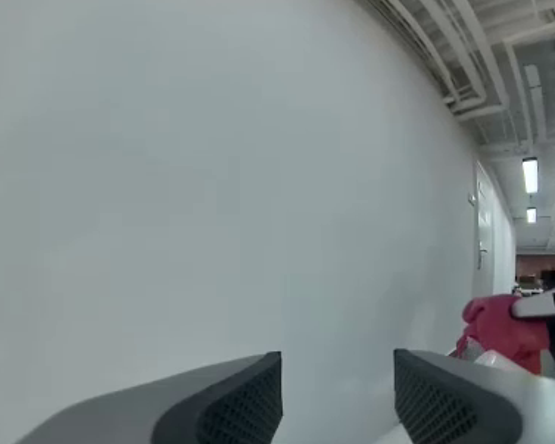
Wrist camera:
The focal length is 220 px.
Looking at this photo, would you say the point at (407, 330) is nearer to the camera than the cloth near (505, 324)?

no

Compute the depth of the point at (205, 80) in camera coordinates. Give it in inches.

21.9 in

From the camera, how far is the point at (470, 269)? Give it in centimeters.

143.2 cm

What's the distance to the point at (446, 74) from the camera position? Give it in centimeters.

122.5 cm

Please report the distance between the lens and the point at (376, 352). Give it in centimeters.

74.6 cm

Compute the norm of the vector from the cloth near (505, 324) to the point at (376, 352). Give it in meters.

0.727 m

